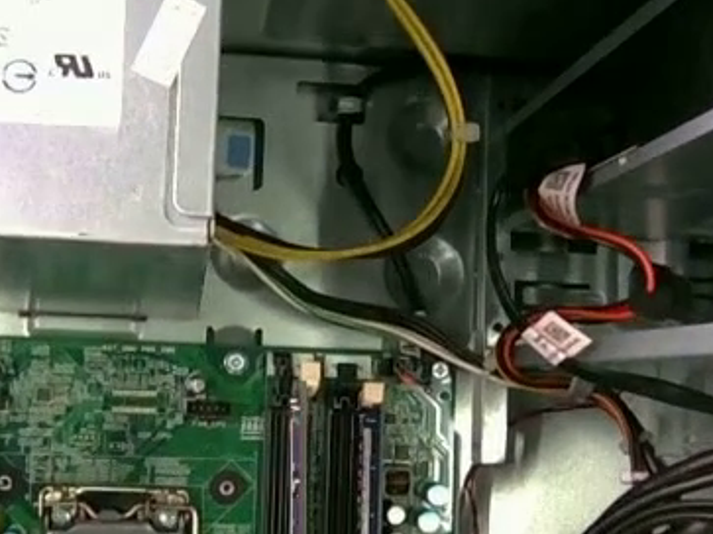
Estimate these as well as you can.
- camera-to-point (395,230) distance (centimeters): 29.6
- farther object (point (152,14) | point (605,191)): point (605,191)
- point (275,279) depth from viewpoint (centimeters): 26.3
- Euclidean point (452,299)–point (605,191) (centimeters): 7.5
